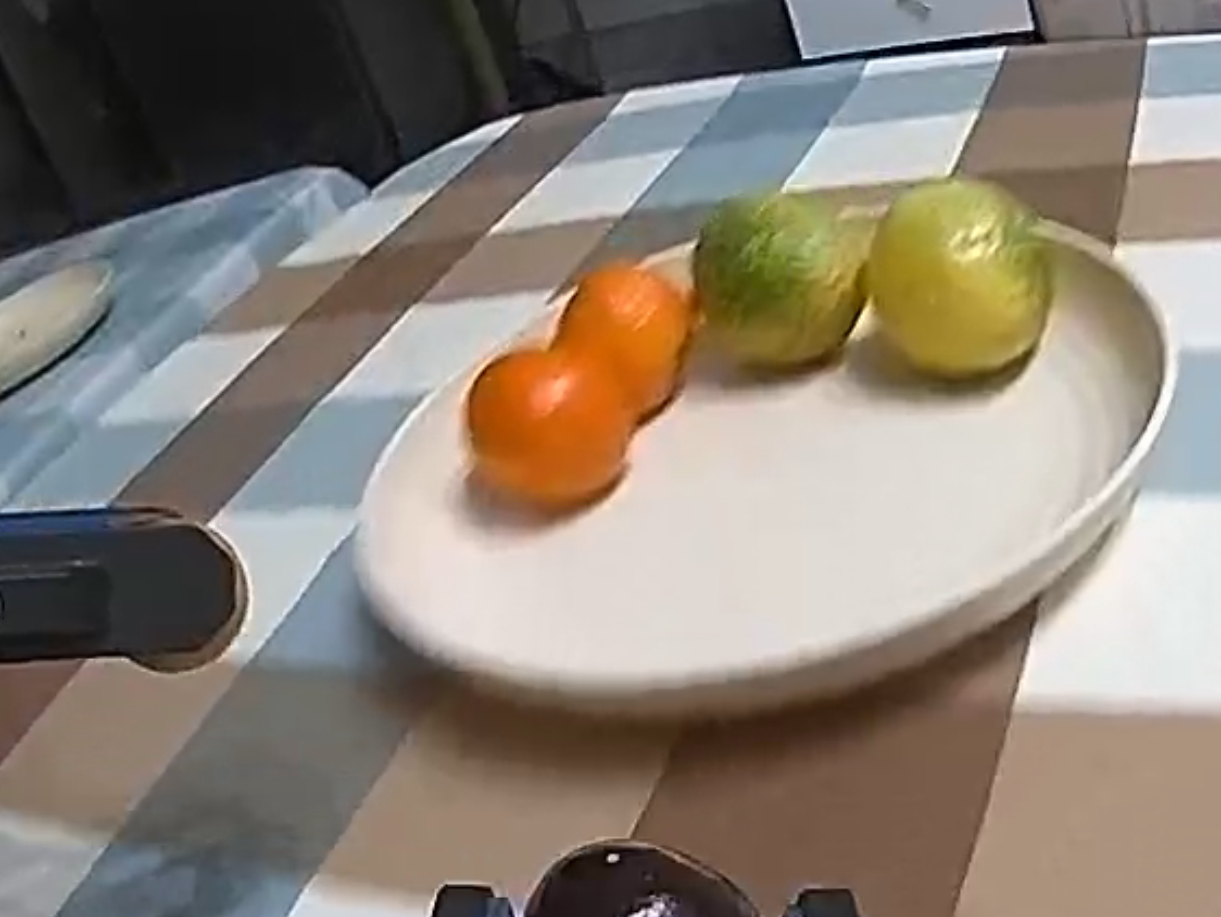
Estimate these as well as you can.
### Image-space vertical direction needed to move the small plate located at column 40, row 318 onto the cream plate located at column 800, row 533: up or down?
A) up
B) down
B)

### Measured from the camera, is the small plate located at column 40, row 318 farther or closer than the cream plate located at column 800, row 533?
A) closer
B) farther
B)

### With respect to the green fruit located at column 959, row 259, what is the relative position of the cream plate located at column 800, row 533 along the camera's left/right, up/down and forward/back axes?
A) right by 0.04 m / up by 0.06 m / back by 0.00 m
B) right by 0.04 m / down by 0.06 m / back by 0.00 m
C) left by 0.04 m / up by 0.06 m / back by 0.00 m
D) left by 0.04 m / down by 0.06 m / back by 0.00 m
D)

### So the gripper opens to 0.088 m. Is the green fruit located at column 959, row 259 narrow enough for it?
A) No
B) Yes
B)

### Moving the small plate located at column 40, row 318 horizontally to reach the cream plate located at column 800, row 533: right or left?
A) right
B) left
A)

